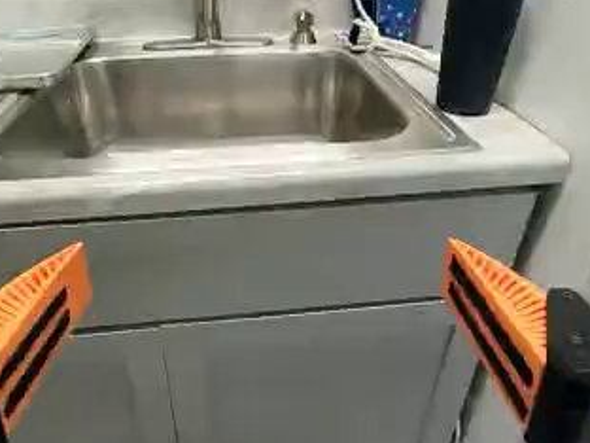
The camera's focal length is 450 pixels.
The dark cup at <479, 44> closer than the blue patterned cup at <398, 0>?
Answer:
yes
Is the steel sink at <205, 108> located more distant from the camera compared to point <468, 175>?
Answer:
yes
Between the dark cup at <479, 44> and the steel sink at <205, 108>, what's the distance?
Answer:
My estimate is 527mm.
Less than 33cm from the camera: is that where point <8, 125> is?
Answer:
no
